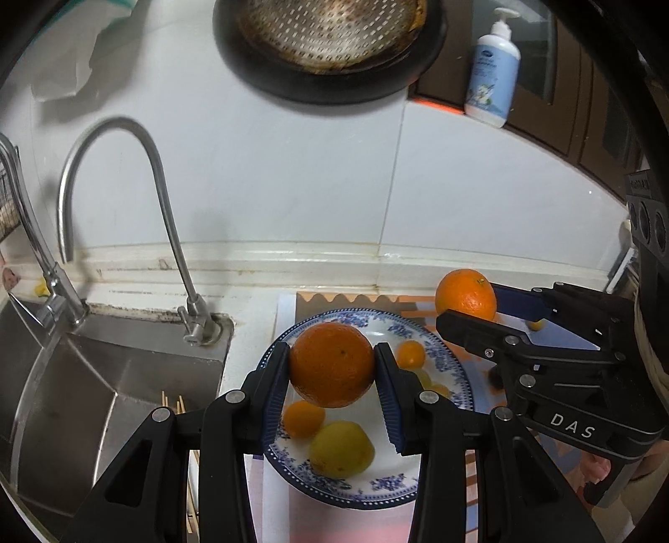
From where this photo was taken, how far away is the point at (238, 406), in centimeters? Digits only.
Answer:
7.1
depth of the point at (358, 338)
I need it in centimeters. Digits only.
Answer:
11.0
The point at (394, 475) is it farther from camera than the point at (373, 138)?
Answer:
no
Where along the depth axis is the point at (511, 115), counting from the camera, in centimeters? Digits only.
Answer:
25.9
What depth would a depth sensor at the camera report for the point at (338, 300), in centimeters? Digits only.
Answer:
32.5
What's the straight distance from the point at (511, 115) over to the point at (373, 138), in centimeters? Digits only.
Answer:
25.7
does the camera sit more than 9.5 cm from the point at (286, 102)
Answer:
yes
